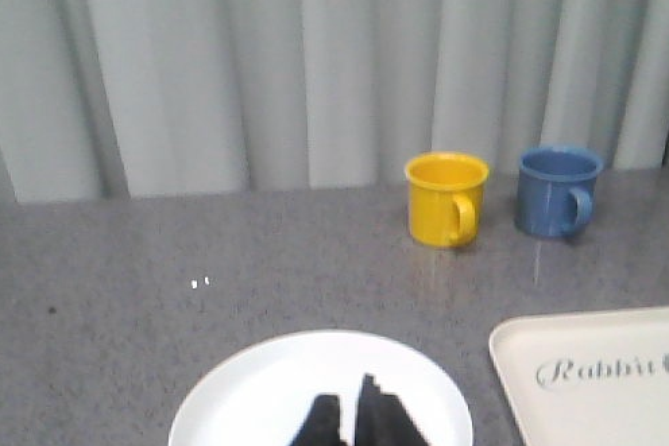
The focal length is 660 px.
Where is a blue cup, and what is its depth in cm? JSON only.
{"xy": [557, 173], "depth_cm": 64.0}
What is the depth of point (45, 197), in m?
0.73
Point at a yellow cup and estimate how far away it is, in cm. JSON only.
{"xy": [447, 179], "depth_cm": 64.1}
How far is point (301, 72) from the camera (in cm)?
68.0
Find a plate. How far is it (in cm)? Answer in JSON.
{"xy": [240, 418], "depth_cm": 44.6}
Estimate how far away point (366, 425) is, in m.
0.11
